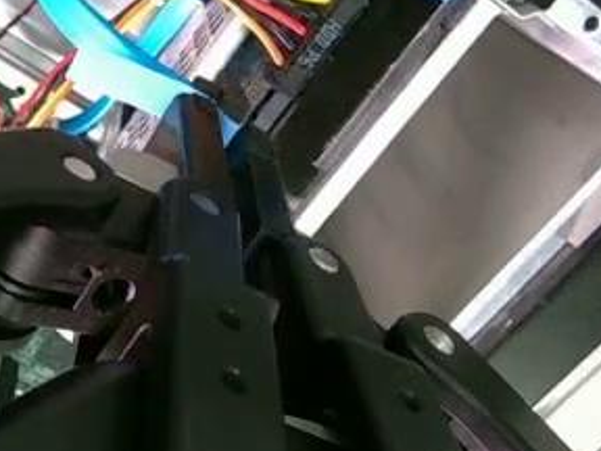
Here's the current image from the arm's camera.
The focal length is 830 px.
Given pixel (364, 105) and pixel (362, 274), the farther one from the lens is pixel (362, 274).
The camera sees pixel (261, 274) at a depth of 125 mm.
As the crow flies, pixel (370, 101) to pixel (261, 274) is 70 mm.
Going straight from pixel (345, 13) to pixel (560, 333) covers 84 mm.
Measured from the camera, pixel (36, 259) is 103 mm away.
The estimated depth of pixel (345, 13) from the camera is 166 mm.
